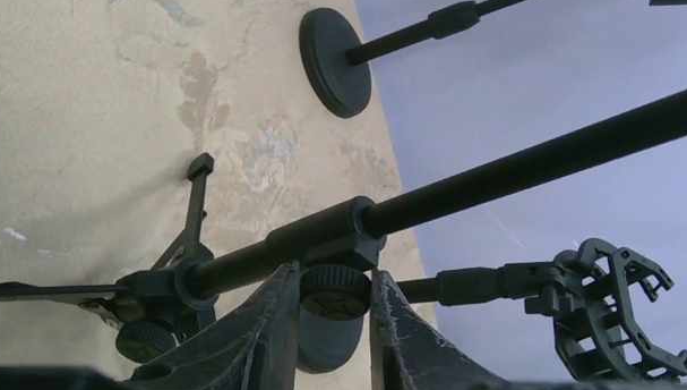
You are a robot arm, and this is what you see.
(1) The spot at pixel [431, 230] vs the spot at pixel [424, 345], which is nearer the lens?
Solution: The spot at pixel [424, 345]
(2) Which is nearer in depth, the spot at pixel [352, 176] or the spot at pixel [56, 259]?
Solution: The spot at pixel [56, 259]
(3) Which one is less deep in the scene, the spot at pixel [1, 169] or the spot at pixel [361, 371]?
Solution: The spot at pixel [1, 169]
